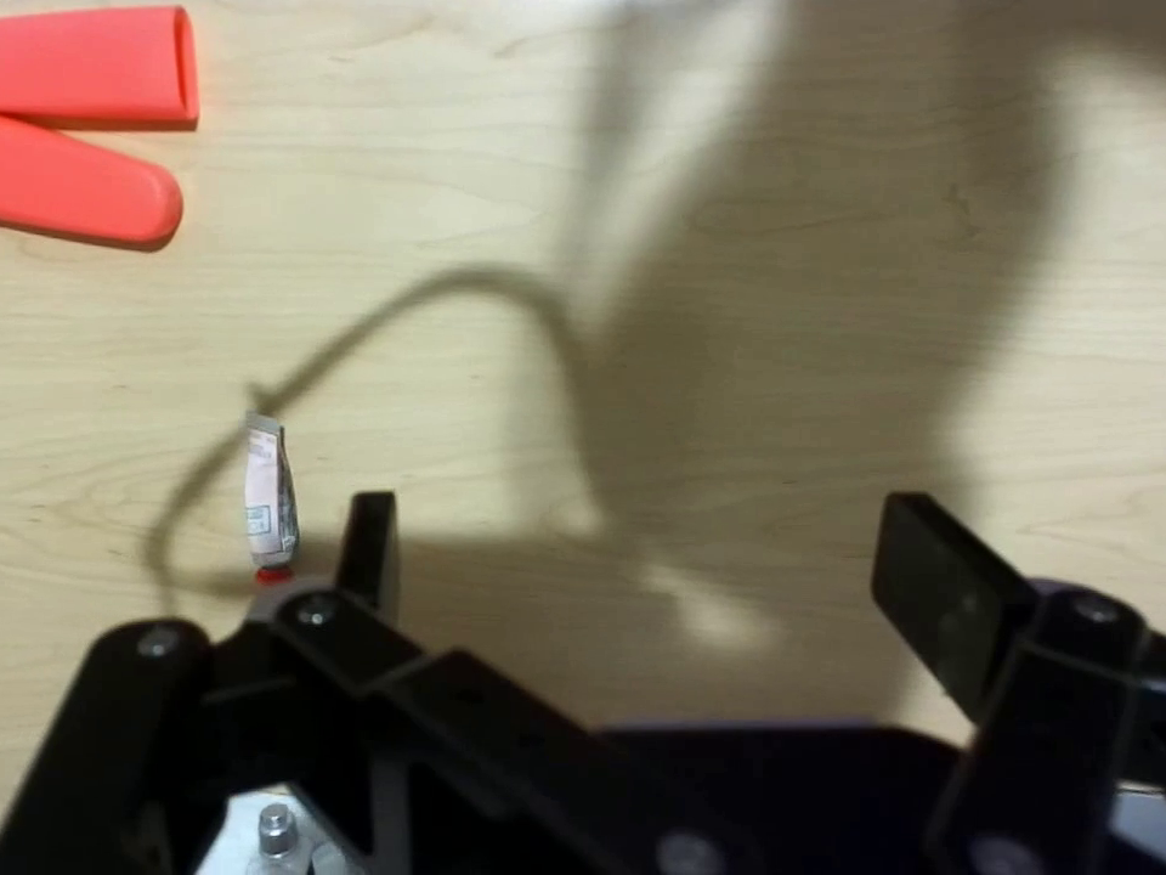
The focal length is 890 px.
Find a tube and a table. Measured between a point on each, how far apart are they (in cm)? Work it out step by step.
Tube: pixel (271, 500), depth ~ 40.1 cm
Table: pixel (373, 242), depth ~ 38.7 cm
Offset across the image ~ 12.2 cm
Depth offset = 40.1 - 38.7 = 1.4 cm
Total distance = sqrt(offset across the image**2 + depth offset**2) = sqrt(12.2**2 + 1.4**2) = 12.3 cm
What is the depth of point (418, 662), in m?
0.098
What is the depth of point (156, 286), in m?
0.401
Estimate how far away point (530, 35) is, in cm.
35.8
